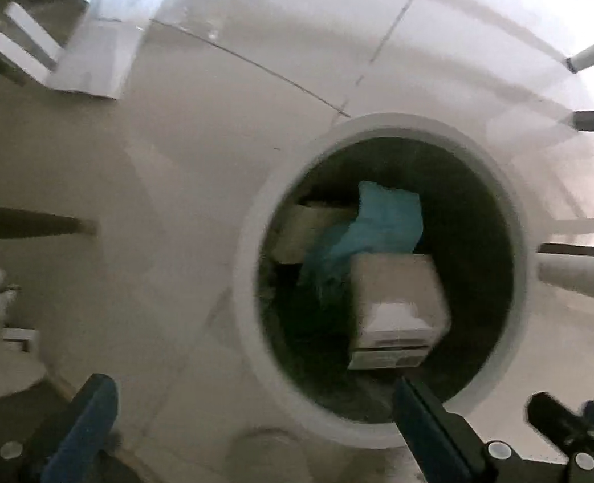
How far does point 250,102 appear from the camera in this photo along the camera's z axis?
53.9 centimetres

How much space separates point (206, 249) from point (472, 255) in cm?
37.6

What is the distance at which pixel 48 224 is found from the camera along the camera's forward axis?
0.359m

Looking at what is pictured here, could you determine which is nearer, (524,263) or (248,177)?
(524,263)

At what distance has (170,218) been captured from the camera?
52.0 centimetres

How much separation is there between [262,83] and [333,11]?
0.208 m

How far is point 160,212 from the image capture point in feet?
1.699

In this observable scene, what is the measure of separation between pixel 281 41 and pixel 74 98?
376mm

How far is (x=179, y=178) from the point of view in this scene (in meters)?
0.523

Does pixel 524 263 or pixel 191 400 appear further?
pixel 191 400

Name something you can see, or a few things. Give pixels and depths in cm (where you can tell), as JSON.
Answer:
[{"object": "crumpled teal bag", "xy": [370, 226], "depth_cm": 32.4}, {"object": "round white trash bin", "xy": [243, 254]}]

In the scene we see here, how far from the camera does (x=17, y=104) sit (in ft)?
1.592

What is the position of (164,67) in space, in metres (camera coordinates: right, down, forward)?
(-0.214, -0.304, 0.519)

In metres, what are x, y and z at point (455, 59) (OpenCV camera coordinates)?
(0.314, -0.357, 0.570)

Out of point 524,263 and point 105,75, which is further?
point 105,75

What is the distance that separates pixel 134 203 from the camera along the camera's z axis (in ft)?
1.681

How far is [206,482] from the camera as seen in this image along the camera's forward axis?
20.17 inches

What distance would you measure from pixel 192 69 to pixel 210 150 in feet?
0.502
